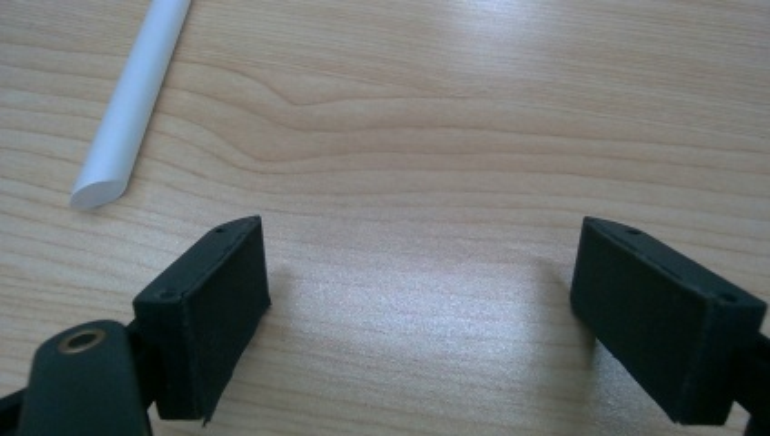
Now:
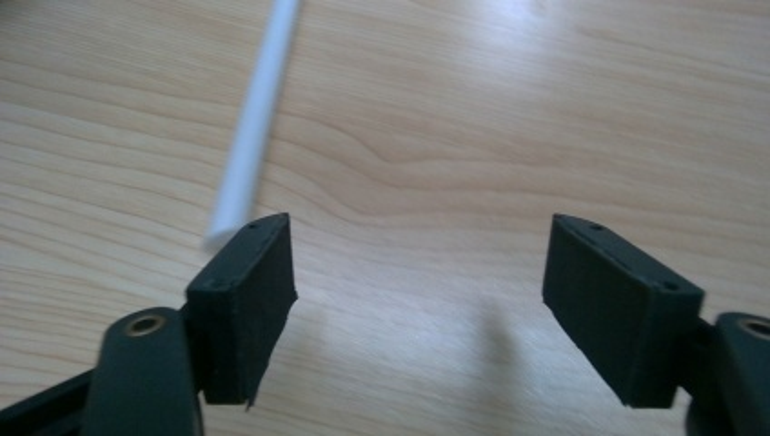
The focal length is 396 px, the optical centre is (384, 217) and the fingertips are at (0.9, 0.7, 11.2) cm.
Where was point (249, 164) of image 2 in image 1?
[132, 116]
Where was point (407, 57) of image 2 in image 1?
out of view
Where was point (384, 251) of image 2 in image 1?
[284, 200]
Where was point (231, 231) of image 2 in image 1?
[104, 186]
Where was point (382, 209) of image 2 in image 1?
[285, 155]
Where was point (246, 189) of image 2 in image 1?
[125, 142]
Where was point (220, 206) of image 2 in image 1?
[92, 158]
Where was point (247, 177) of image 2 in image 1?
[128, 129]
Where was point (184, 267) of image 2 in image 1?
[55, 230]
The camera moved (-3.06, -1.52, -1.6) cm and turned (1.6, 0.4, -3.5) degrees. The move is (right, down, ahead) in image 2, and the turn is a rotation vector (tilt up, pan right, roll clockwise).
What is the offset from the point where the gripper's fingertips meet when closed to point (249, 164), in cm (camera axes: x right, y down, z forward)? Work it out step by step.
Match in image 1: (132, 116)
Lens distortion: small
With the camera's turn undone = (132, 116) rotated by (-1.6, -0.4, 3.5) degrees = (136, 112)
Parallax in x = 136 − 249 = -113 px
Pixels from centre = 136 − 384 = -248 px
Depth = (focal length × move right − pixels from centre × move ahead) ÷ parallax = (396 × (-3.06) − (-248) × (-1.6)) ÷ (-113) = (-1211.76 − 396.8) ÷ (-113) = -1608.56 ÷ (-113) = 14.2 cm
Right of the camera = (x − centre x) × depth ÷ focal length = (249 − 384) × 14.2 ÷ 396 = -4.8 cm
Down from the camera = (y − centre y) × depth ÷ focal length = (164 − 217) × 14.2 ÷ 396 = -1.9 cm
Offset = (right, down, depth) − fingertips = (-4.8, -1.9, 14.2) − (0.9, 0.7, 11.2) = (-5.7, -2.6, 3.0) cm
Between the fingers? no
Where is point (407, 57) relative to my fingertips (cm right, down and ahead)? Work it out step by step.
Match in image 1: out of view, so can't triangulate
Depth by eye ≈ 18.4 cm
Right of the camera = (x − centre x) × depth ÷ focal length = (407 − 384) × 18.4 ÷ 396 = 1.1 cm
Down from the camera = (y − centre y) × depth ÷ focal length = (57 − 217) × 18.4 ÷ 396 = -7.4 cm
Offset = (right, down, depth) − fingertips = (1.1, -7.4, 18.4) − (0.9, 0.7, 11.2) = (0.2, -8.1, 7.2) cm
Between the fingers? no
